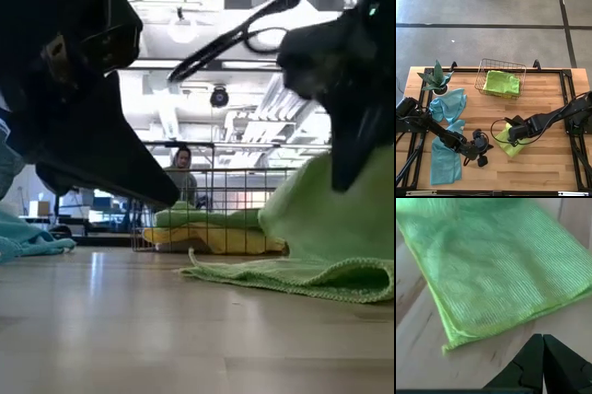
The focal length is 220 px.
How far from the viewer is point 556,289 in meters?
0.185

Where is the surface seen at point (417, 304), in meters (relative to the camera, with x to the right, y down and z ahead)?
(-0.059, 0.007, 0.180)

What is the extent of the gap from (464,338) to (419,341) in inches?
1.24

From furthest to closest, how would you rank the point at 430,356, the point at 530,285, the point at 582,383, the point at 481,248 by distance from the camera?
the point at 481,248 → the point at 530,285 → the point at 430,356 → the point at 582,383

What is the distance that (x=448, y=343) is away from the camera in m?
0.160

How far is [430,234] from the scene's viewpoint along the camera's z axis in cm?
22.0

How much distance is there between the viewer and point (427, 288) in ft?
0.624

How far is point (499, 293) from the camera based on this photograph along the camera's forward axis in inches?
7.18

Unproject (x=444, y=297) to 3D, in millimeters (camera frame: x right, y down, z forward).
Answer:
(-38, 2, 179)

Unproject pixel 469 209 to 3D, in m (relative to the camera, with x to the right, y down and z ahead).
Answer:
(-0.025, -0.093, 0.246)

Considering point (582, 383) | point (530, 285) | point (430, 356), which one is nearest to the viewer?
point (582, 383)

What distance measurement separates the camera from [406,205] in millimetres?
214

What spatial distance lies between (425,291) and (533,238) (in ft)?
0.381

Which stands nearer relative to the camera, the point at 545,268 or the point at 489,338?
the point at 489,338

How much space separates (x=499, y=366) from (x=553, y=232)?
153 mm

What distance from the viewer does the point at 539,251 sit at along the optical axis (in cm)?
21.3

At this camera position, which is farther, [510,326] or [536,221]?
[536,221]

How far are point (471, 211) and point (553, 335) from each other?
16.0 centimetres

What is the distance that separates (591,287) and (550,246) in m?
0.059

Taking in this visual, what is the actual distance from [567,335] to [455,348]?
85 millimetres

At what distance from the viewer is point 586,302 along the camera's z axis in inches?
7.28

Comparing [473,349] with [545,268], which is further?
[545,268]

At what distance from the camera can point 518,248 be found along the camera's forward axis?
214mm
